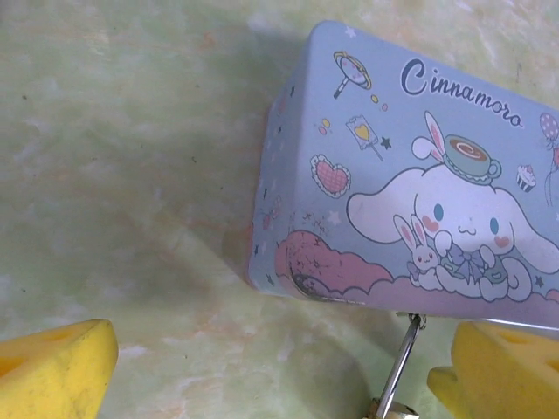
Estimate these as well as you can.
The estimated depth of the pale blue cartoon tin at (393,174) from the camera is 153 mm.
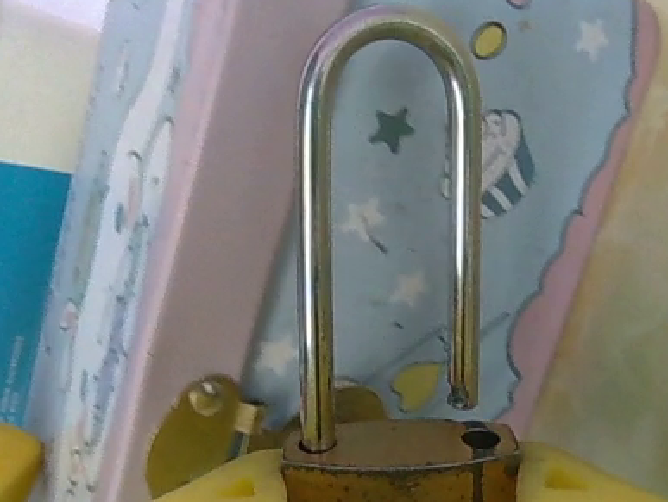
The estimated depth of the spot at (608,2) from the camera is 109 mm.
